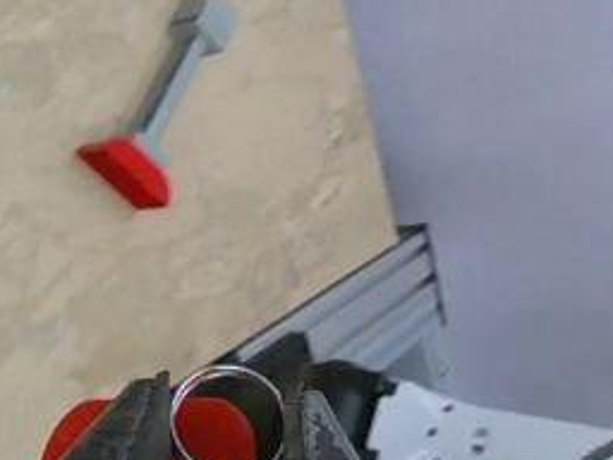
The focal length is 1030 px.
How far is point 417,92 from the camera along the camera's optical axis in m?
0.927

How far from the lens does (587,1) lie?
2.664ft

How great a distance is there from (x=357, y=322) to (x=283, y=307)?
3.62 inches

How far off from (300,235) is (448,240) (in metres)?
0.181

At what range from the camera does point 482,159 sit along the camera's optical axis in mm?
914

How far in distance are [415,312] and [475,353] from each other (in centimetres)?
8.0

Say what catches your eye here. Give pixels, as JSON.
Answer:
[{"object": "small silver keyring", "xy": [228, 425]}]

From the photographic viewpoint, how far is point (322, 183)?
0.868m

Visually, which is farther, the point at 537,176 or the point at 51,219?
the point at 537,176

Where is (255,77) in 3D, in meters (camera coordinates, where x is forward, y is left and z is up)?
(0.807, 0.041, 0.119)

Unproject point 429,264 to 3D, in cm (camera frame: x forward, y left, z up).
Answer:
(97.8, -11.6, -3.3)

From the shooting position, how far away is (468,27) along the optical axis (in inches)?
34.57

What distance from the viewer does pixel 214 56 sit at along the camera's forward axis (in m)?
0.772

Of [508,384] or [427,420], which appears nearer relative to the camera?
[427,420]

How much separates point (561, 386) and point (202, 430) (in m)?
0.852

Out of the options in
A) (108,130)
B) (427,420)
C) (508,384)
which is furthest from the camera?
(508,384)

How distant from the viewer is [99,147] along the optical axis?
0.656 m

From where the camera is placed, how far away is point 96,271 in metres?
0.678
